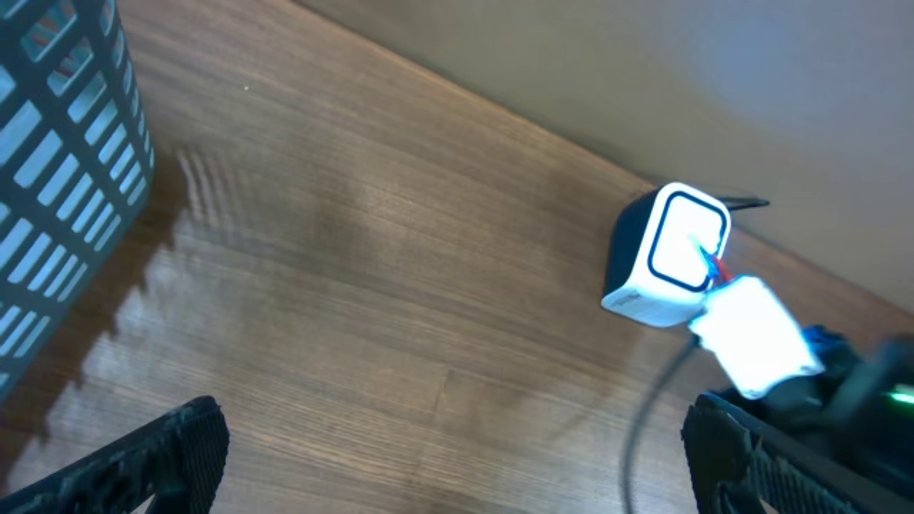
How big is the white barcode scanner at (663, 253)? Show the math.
Real size: about 13.8 cm
Edge pixels: (639, 320), (689, 186)
Size in the image = sqrt((689 - 639)^2 + (320 - 186)^2) = 143 px
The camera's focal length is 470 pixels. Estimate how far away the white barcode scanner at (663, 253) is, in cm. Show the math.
Depth = focal length * real size / size in the image = 470 * 13.8 / 143 = 45.4 cm
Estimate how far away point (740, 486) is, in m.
0.080
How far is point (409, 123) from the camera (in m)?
0.457
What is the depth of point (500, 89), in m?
0.483
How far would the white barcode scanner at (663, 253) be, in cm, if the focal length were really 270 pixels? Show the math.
Depth = focal length * real size / size in the image = 270 * 13.8 / 143 = 26.1 cm
